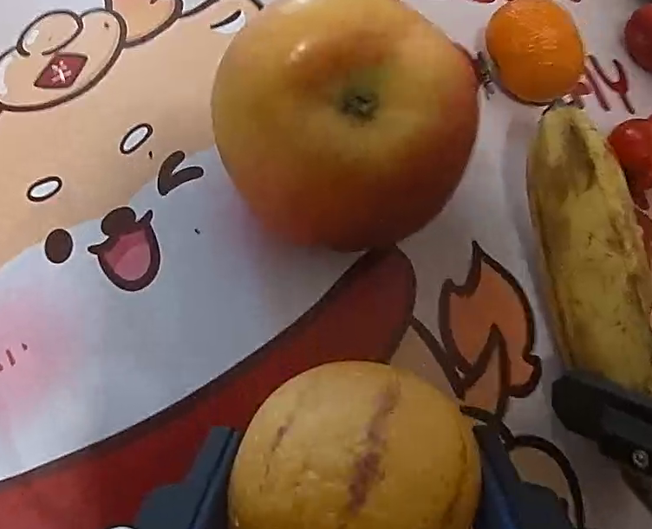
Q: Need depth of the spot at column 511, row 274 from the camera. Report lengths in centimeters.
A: 16.1cm
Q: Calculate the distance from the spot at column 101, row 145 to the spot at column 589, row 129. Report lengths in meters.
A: 0.142m
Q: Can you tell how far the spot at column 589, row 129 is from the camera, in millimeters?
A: 133mm
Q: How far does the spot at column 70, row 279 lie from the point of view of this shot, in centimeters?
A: 13.5cm
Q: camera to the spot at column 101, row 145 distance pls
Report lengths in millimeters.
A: 149mm
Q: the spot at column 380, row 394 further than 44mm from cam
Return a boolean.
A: True
